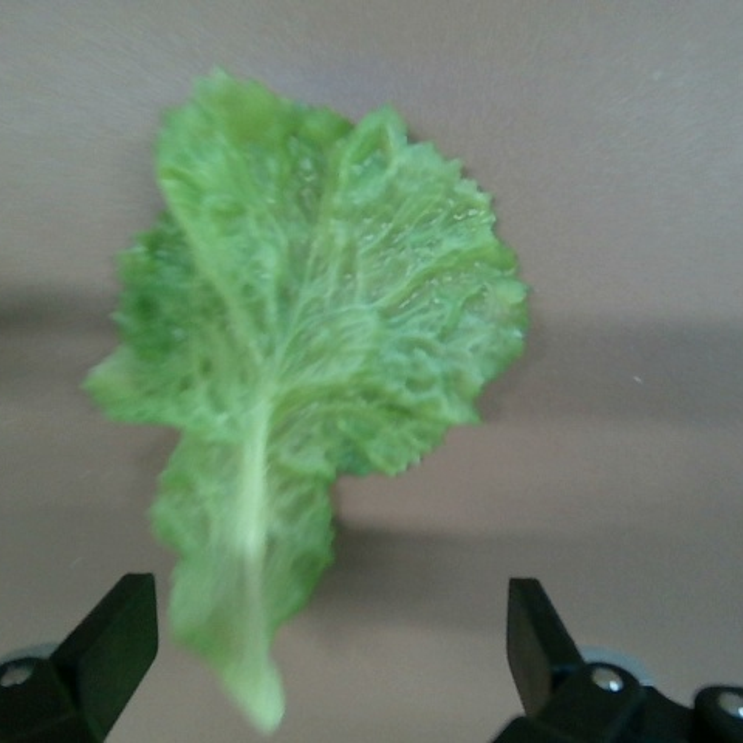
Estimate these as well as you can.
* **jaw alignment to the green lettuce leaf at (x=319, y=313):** left 0.2 inches, up 3.0 inches
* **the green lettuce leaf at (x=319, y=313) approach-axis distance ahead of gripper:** 0.4 inches
